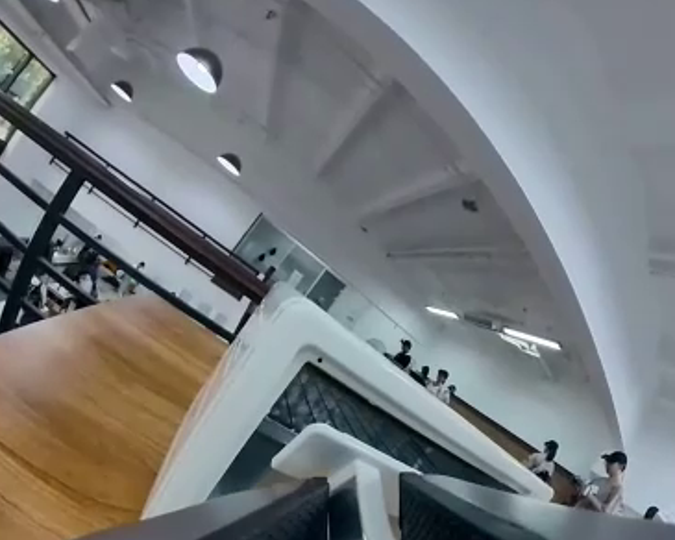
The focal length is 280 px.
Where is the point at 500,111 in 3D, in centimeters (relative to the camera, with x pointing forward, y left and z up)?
(125.9, -79.6, 84.5)

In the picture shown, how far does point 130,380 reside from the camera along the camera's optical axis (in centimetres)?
37.2

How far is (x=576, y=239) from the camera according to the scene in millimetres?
1494

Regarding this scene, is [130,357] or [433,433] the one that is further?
[130,357]

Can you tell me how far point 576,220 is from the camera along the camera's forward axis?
1484 mm

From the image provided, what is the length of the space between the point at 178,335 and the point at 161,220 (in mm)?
464

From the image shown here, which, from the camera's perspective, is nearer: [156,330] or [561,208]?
[156,330]

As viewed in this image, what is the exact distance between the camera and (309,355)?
0.519 feet

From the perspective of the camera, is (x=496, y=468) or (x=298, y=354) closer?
(x=298, y=354)

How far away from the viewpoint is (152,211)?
0.907m

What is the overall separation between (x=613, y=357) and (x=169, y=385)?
327.8 centimetres

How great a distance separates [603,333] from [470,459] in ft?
8.617

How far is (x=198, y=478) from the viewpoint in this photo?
0.455ft

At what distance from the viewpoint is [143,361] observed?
44.7cm

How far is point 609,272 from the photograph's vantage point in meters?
1.666

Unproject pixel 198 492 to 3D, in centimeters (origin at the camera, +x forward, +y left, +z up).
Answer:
(14.0, 9.9, -14.5)

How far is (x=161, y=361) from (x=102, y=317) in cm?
15.7

